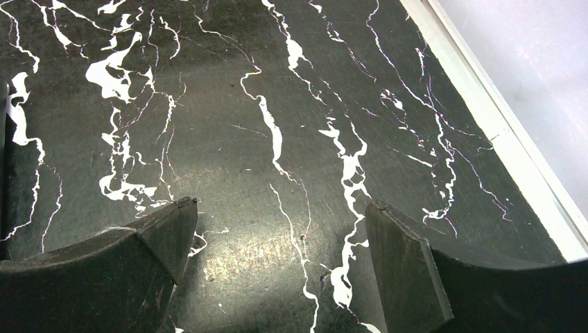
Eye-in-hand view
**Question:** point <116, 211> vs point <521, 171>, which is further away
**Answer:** point <521, 171>

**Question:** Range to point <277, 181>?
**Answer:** approx. 182 mm

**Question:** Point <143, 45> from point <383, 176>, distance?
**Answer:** approx. 186 mm

